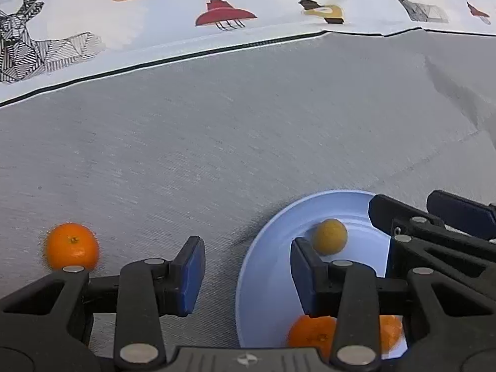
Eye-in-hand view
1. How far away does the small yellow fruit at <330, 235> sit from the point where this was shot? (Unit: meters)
About 0.276 m
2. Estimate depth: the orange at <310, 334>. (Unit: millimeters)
About 219 mm
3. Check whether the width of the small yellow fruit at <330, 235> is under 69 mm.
Yes
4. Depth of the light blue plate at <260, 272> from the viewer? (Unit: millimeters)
About 257 mm
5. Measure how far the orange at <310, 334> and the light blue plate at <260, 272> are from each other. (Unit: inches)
About 2.3 in
